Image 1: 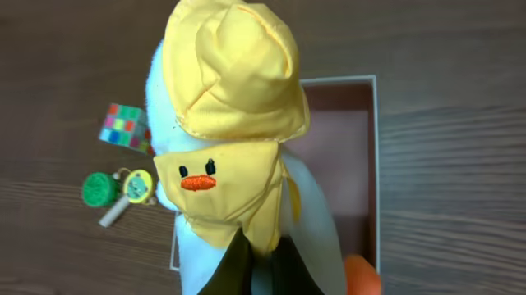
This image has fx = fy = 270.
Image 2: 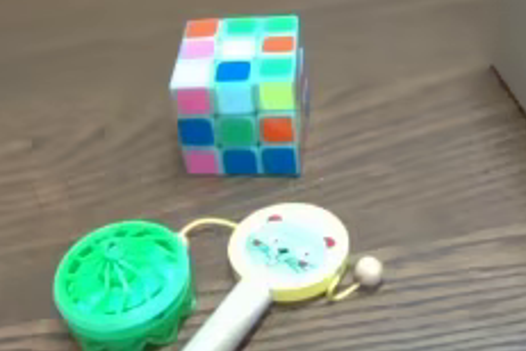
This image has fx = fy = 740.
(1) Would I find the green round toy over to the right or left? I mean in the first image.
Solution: Left
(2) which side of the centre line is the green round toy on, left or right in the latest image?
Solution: Left
